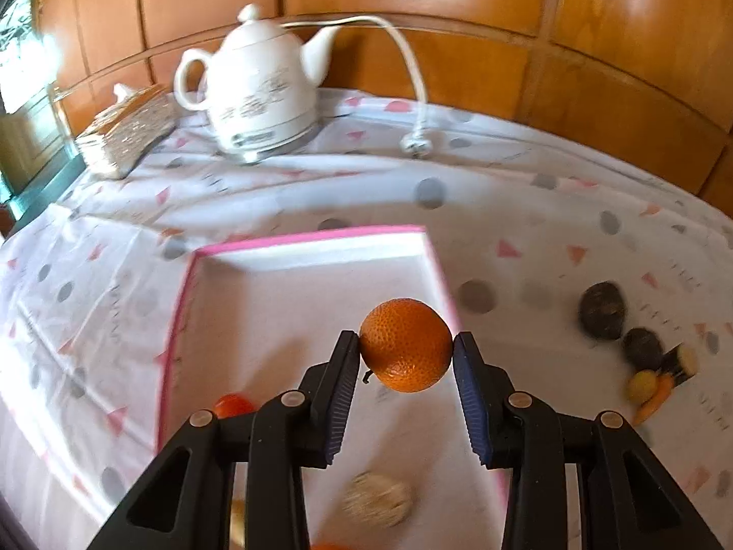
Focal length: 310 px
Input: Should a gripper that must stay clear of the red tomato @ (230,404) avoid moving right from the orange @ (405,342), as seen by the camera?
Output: No.
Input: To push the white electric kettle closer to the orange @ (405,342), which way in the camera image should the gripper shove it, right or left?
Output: Right.
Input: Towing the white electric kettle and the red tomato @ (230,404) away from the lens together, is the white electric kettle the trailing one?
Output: No.
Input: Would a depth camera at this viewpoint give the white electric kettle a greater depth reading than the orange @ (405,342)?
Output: Yes.
